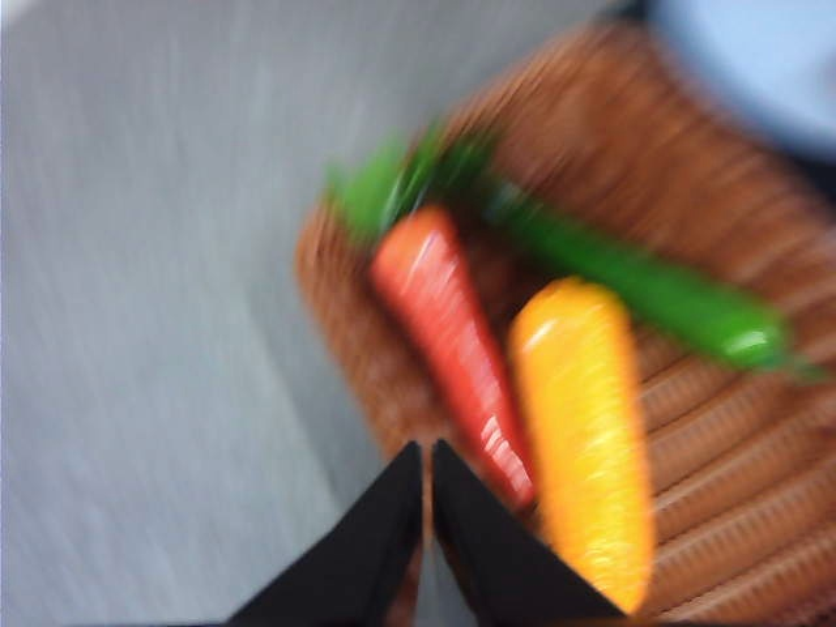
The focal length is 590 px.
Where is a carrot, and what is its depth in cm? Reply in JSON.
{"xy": [451, 345], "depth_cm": 27.3}
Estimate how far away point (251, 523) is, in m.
0.344
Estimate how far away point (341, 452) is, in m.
0.336
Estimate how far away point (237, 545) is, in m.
0.343
